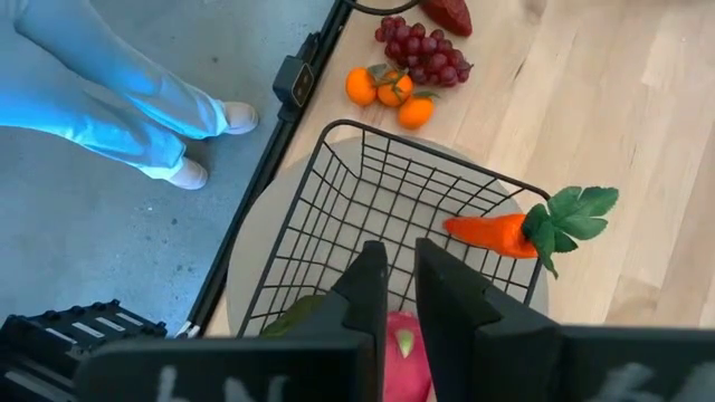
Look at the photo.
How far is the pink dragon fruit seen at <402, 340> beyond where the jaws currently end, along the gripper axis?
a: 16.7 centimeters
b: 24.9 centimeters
a: 16.7 centimeters
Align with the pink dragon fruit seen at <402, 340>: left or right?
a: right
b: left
a: right
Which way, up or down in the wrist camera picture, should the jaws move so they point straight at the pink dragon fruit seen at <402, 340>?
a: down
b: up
a: down
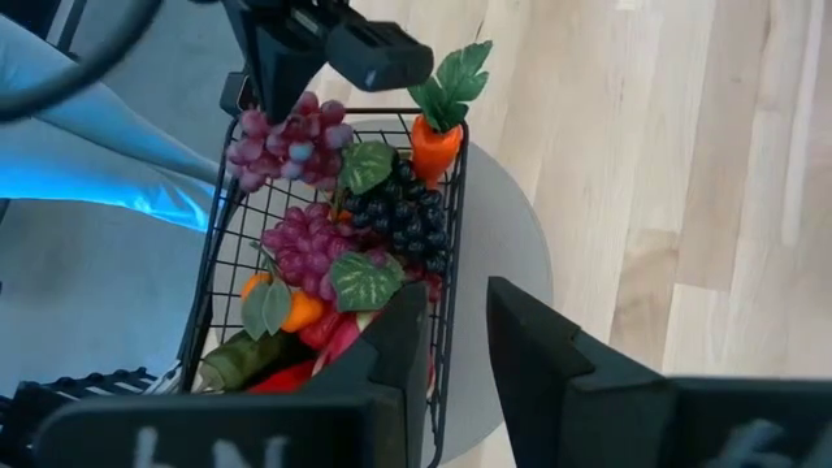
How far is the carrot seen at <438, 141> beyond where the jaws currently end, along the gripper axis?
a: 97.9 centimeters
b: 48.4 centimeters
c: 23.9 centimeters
c: 23.9 centimeters
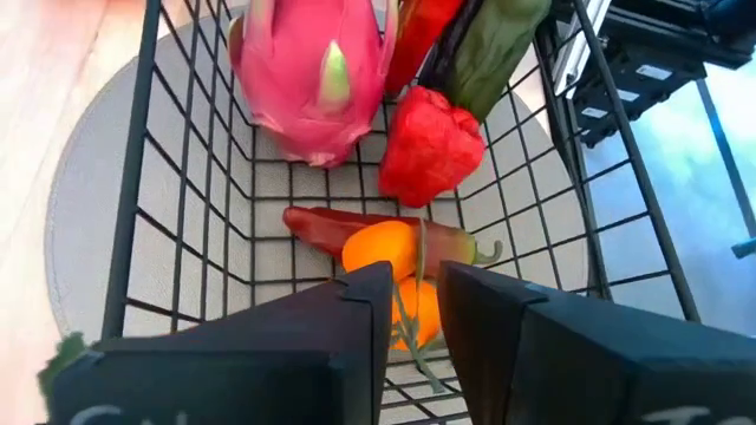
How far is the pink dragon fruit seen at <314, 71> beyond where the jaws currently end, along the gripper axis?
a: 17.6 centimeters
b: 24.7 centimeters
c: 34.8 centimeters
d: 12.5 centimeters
d: 12.5 centimeters
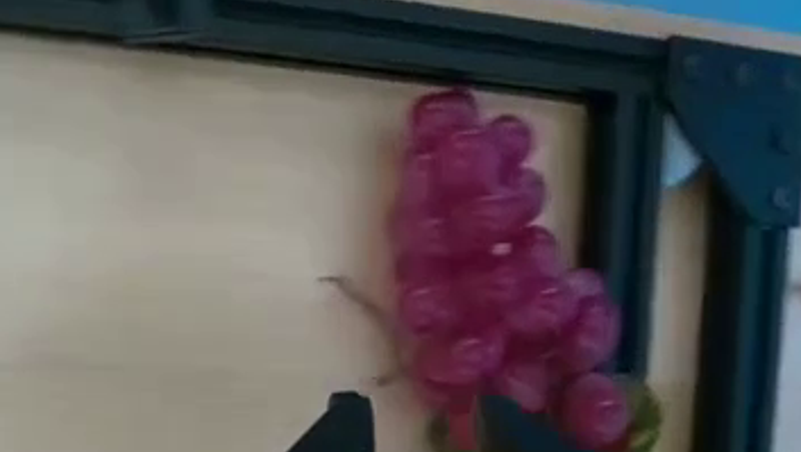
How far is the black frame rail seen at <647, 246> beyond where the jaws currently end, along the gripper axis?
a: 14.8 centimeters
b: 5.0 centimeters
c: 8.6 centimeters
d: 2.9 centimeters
a: 14.8 centimeters
